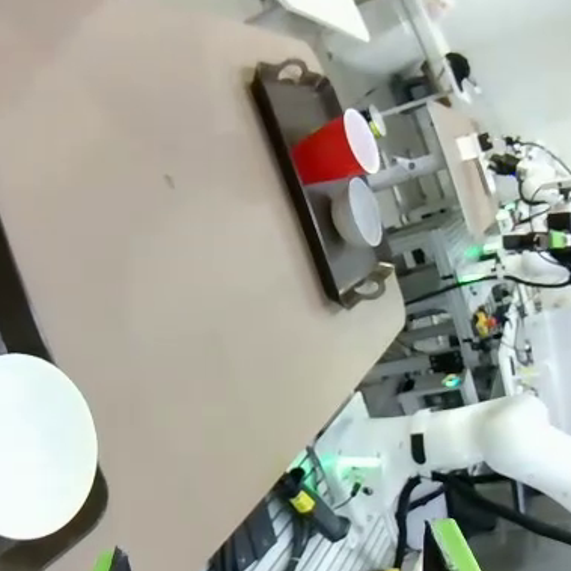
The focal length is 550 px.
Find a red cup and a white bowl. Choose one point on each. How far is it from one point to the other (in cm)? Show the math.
Red cup: at (338, 151), depth ≈ 76.3 cm
White bowl: at (356, 211), depth ≈ 79.9 cm
Gap across the image ≈ 8.9 cm
Depth gap = 79.9 - 76.3 = 3.6 cm
Total distance = √(gap across the image² + depth gap²) = √(8.9² + 3.6²) = 9.6 cm
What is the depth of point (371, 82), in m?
3.83
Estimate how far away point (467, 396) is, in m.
2.53
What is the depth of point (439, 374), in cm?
262.4
